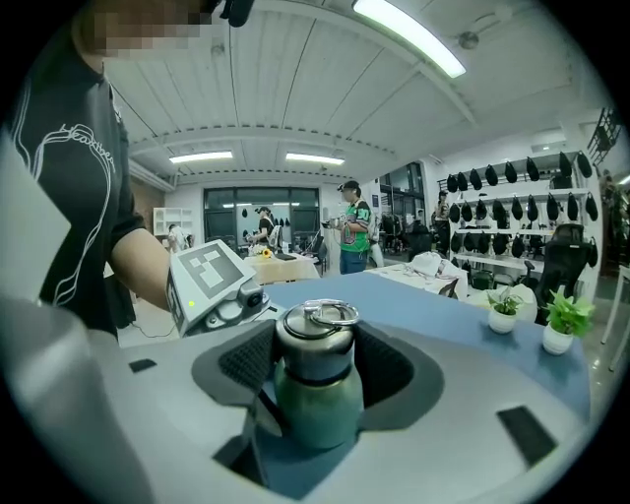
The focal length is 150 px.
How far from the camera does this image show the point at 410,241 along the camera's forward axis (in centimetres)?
253.5

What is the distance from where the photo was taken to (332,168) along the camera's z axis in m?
3.81

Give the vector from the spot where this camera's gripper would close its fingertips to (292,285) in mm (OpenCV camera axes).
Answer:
(-78, 90, 459)

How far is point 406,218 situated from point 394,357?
5.84 m

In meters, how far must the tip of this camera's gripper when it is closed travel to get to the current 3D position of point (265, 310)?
0.08

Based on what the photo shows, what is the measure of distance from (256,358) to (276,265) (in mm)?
1299

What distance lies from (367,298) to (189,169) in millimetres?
4603

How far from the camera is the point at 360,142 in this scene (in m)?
2.51

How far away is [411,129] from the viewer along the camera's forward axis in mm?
1904

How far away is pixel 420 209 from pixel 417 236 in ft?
11.01

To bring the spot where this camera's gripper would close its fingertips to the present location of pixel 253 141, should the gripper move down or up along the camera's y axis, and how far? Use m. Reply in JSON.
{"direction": "up", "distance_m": 2.099}

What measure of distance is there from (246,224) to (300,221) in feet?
5.35

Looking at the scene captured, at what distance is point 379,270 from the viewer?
1260mm

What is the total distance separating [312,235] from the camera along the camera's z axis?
4697 millimetres

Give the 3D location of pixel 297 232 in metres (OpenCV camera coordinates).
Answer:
(-0.521, -0.518, 4.562)

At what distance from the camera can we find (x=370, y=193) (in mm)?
4734

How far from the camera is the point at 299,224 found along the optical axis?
455.3 cm

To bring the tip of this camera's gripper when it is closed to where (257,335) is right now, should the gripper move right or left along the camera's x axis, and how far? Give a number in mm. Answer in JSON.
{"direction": "left", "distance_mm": 28}

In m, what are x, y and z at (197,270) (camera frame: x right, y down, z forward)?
(-0.109, 0.019, 0.117)

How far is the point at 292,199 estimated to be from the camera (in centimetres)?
439.9

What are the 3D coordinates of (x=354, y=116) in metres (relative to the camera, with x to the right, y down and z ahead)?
(0.629, -2.072, 1.806)

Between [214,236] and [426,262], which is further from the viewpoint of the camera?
[214,236]

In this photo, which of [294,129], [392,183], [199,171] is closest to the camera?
[294,129]

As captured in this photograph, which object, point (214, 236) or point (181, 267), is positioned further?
point (214, 236)

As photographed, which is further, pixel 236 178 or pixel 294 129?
pixel 236 178

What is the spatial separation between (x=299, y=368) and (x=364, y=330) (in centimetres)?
5.2

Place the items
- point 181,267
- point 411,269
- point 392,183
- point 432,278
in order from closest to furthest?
point 181,267 < point 432,278 < point 411,269 < point 392,183
